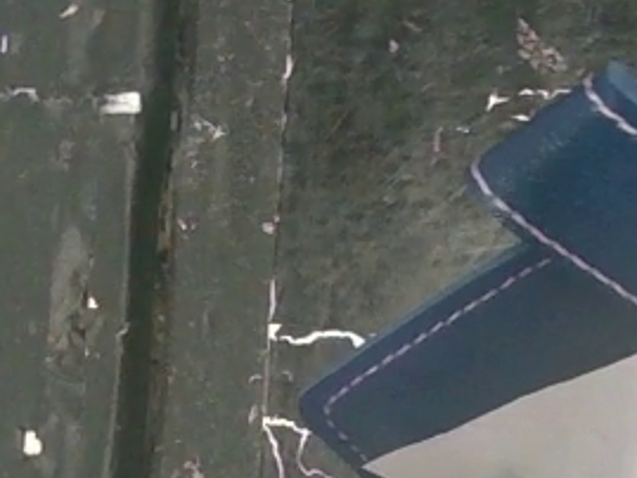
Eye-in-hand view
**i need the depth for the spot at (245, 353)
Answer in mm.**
204 millimeters

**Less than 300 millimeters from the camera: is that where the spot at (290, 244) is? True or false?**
True

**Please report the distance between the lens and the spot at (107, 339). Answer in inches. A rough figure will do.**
9 inches

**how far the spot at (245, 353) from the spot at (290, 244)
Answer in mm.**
24 millimeters

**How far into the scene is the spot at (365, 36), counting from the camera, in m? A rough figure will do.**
0.20 meters

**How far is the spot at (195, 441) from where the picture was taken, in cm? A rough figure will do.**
21 centimeters

